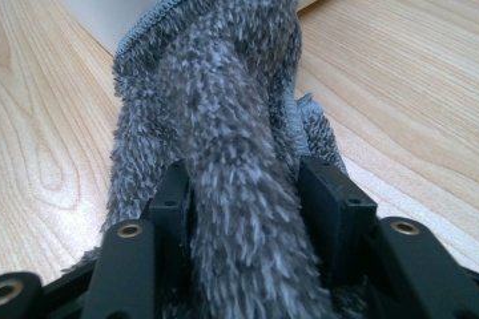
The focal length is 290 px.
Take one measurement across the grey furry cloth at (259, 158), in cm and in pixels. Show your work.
Real span ≈ 8.1 cm
Endpoints: (112, 158), (339, 158)
Apparent span = 339 − 112 = 227 px
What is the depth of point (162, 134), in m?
0.101
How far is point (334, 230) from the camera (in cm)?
6.9
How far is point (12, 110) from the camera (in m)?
0.154
